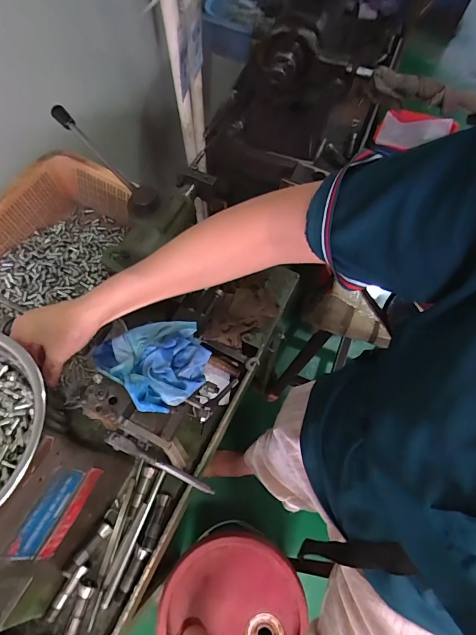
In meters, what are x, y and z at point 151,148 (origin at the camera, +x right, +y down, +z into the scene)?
(-0.305, -0.594, 1.328)

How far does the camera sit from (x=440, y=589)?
30.5 centimetres

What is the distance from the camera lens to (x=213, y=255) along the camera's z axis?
1.189ft

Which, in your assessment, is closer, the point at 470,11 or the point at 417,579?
the point at 417,579

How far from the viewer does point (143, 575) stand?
516mm

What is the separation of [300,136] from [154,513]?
0.791 metres

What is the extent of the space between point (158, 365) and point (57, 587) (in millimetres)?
370

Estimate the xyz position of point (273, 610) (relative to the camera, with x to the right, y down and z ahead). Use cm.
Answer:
(7.6, 61.9, 80.0)

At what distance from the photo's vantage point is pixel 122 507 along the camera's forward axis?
57.8cm

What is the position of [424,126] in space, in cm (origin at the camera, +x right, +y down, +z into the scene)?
(83.9, -86.0, 170.0)

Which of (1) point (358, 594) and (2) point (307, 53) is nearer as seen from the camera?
(1) point (358, 594)

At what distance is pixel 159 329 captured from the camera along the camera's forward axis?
0.471 meters

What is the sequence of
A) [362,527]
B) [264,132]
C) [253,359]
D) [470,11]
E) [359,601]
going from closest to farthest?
[362,527]
[359,601]
[253,359]
[264,132]
[470,11]

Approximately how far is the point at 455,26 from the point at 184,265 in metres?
2.393

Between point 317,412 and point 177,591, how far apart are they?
0.614 metres

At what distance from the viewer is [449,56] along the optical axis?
1.979 metres

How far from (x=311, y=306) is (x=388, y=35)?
79.0 centimetres

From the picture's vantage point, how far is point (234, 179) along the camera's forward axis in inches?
36.18

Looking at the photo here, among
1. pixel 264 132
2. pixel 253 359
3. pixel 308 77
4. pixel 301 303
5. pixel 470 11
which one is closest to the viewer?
pixel 253 359

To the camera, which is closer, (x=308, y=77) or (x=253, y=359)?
(x=253, y=359)

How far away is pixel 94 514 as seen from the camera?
1.783ft

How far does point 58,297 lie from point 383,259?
57.3 centimetres

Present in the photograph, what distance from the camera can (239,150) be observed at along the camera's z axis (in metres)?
0.902
